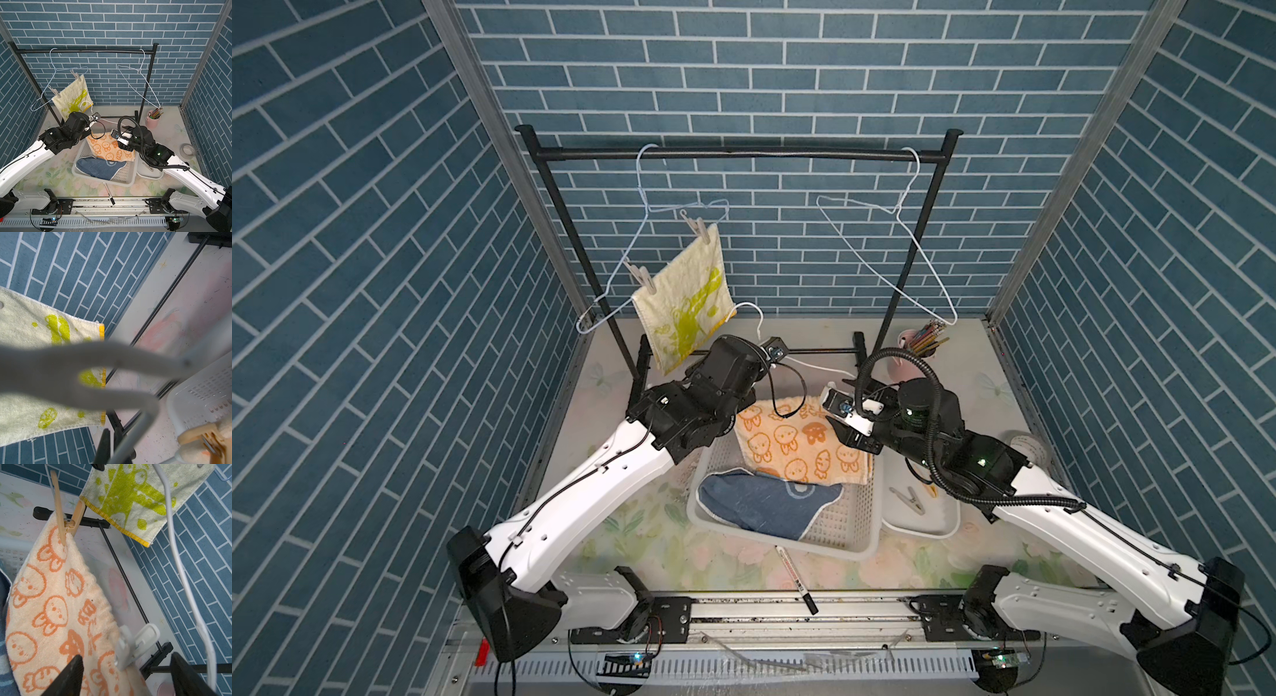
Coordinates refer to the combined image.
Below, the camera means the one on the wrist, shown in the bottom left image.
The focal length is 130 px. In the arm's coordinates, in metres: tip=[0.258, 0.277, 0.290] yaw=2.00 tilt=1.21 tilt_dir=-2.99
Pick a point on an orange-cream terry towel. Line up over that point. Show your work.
Orange-cream terry towel: pixel (56, 604)
Spot straight below the gripper: (48, 679)
Error right in the picture: about -0.042 m, ignoring height (the point only appears right of the landing spot because of the viewpoint)
Error up in the picture: about 0.088 m
Picture right, in the arm's axes = (cos(yaw), sin(yaw)) = (cos(2.00), sin(2.00)) = (-0.416, 0.909)
Picture up, in the arm's axes = (-sin(yaw), cos(yaw)) = (-0.909, -0.416)
Move = error right * picture right + error up * picture up = -0.042 * (-0.416, 0.909) + 0.088 * (-0.909, -0.416) = (-0.063, -0.075) m
New position = tip + move = (0.258, 0.277) + (-0.063, -0.075) = (0.195, 0.202) m
Length of the move = sqrt((-0.063)^2 + (-0.075)^2) = 0.098 m
Lined up to begin with (within 0.02 m)? 0.098 >= 0.02, so no
